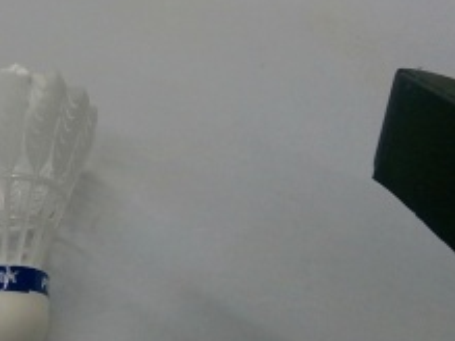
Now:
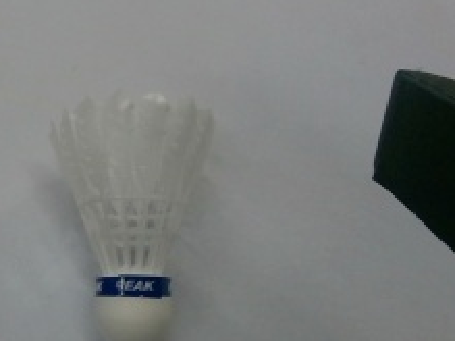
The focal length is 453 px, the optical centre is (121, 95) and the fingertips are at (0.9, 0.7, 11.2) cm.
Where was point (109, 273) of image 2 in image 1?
out of view
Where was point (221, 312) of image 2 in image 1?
[114, 316]
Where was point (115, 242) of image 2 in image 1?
out of view
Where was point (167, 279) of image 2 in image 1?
[38, 272]
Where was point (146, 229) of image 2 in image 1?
[9, 213]
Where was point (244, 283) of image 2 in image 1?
[141, 281]
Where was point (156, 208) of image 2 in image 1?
[20, 188]
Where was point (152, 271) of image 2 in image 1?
[19, 261]
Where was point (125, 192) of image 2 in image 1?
out of view
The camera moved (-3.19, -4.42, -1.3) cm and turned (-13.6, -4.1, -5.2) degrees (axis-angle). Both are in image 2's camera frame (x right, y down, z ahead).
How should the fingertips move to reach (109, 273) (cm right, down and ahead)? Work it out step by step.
Same point in image 1: out of view, so can't triangulate
Depth by eye ≈ 14.8 cm
Right of the camera = (x − centre x) × depth ÷ focal length = (109 − 121) × 14.8 ÷ 453 = -0.4 cm
Down from the camera = (y − centre y) × depth ÷ focal length = (273 − 95) × 14.8 ÷ 453 = 5.8 cm
From the fingertips = (right, down, depth) − fingertips = (-0.4, 5.8, 14.8) − (0.9, 0.7, 11.2) = (-1.3, 5.1, 3.6) cm
Would the fingertips close on that exact spot? no
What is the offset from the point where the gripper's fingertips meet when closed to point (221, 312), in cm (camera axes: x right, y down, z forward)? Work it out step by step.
Same point in image 1: (114, 316)
Lens distortion: small
With the camera's turn undone = (114, 316) rotated by (13.6, 4.1, 5.2) degrees = (132, 195)
Shift in y = 195 − 312 = -117 px
Pixels from centre = 195 − 95 = 100 px
Depth = (focal length × move down − pixels from centre × move ahead) ÷ shift = (453 × (-4.42) − 100 × (-1.3)) ÷ (-117) = (-2002.26 − (-130)) ÷ (-117) = -1872.26 ÷ (-117) = 16.0 cm
Right of the camera = (x − centre x) × depth ÷ focal length = (221 − 121) × 16.0 ÷ 453 = 3.5 cm
Down from the camera = (y − centre y) × depth ÷ focal length = (312 − 95) × 16.0 ÷ 453 = 7.7 cm
From the fingertips = (right, down, depth) − fingertips = (3.5, 7.7, 16.0) − (0.9, 0.7, 11.2) = (2.6, 7.0, 4.8) cm
Would the fingertips close on that exact spot? no
